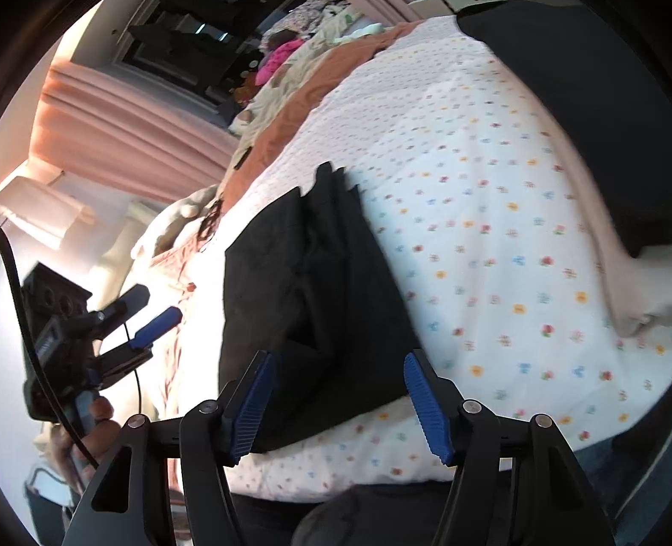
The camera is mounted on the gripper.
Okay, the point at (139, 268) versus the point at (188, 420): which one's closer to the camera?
point at (188, 420)
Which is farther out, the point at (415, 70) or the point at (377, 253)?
point at (415, 70)
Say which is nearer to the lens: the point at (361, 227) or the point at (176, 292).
point at (361, 227)
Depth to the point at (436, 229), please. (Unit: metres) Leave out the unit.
0.225
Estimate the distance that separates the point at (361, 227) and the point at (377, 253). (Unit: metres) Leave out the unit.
0.045
